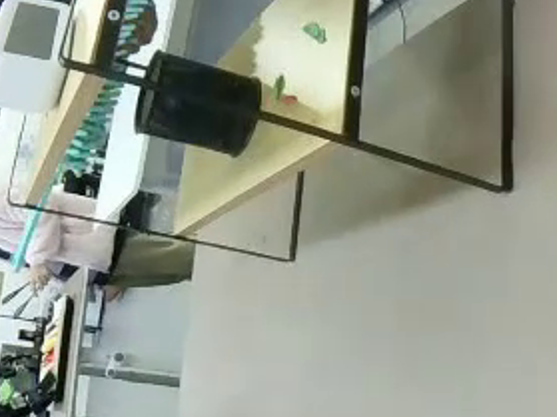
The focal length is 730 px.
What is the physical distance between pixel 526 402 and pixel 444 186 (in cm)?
22.1

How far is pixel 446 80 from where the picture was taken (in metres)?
0.660

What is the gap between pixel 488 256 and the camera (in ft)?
1.881

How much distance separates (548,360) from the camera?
489 millimetres

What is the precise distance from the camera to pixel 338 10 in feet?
1.662

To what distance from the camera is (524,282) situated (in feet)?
1.733

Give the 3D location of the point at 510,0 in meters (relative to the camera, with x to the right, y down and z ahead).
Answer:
(0.200, -0.187, 0.604)

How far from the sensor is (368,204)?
2.514 ft

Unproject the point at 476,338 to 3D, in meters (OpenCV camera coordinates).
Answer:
(0.160, 0.104, 0.568)

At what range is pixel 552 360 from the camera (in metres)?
0.486

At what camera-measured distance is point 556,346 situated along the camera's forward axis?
19.15 inches

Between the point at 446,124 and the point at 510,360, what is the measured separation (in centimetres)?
22.7

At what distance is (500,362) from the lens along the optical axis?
0.535 metres

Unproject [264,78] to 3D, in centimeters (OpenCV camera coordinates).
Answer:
(-1.2, -10.8, 60.0)
